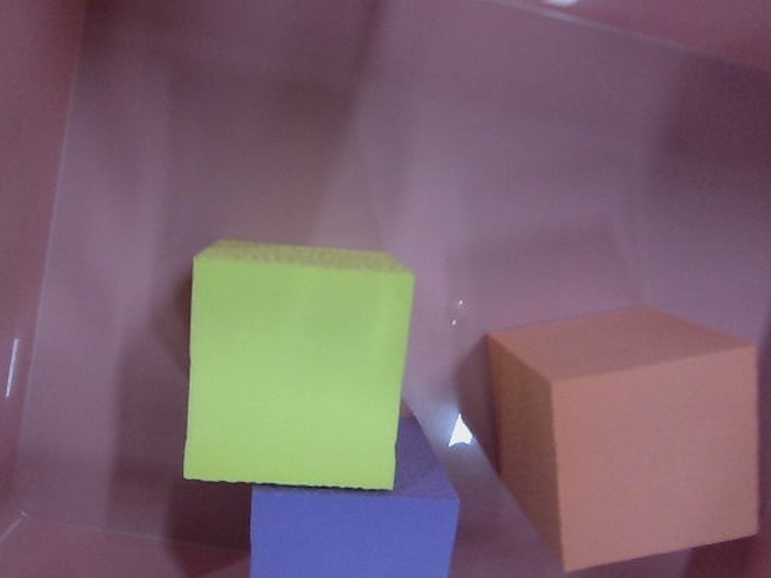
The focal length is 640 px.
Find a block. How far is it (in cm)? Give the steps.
Pixel: (627, 413)
Endpoints: (498, 456), (756, 413)
Size in pixels = sqrt((756 - 498)**2 + (456 - 413)**2) = 262 px
Actual size ~ 8.7 cm
Distance from the camera = focal length * actual size / size in pixels = 640 * 8.7 / 262 = 21.3 cm
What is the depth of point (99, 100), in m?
0.223
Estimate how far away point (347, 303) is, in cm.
17.9
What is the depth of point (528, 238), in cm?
24.1
